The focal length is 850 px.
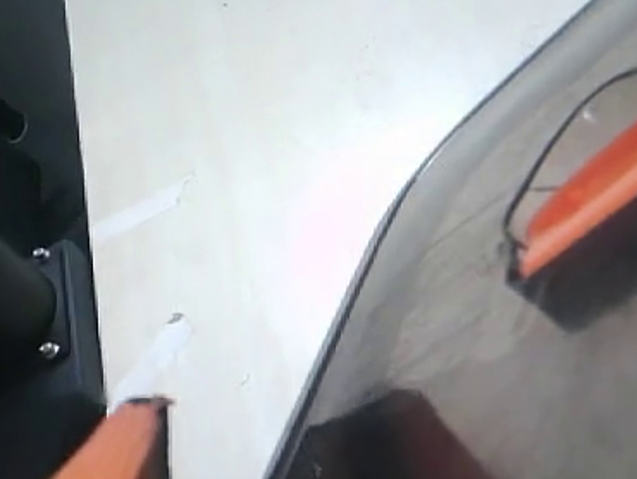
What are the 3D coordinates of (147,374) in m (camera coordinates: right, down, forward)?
(-0.094, 0.074, 0.460)

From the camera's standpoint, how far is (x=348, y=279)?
1.462ft

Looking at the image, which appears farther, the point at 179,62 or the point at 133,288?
the point at 179,62

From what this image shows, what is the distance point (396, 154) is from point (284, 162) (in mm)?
74

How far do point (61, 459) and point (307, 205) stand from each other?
192 mm

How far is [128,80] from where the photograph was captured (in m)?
0.648

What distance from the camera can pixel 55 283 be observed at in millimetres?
495

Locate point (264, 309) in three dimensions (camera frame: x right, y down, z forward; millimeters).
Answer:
(-29, 38, 456)

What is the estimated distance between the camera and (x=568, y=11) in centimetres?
50.2

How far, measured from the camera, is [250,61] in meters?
0.598

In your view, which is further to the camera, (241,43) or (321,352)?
(241,43)

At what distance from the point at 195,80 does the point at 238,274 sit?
19.5 cm

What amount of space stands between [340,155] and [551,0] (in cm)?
15.6

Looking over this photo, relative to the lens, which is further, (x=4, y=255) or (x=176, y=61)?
(x=176, y=61)

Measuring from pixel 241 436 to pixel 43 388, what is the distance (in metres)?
0.382

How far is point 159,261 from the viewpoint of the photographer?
511mm

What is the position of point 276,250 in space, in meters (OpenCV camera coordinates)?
(-0.024, 0.006, 0.478)

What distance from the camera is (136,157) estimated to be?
58.3 cm

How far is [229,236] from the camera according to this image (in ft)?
1.640

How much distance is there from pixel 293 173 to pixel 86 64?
270 mm

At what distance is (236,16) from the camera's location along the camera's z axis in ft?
2.100
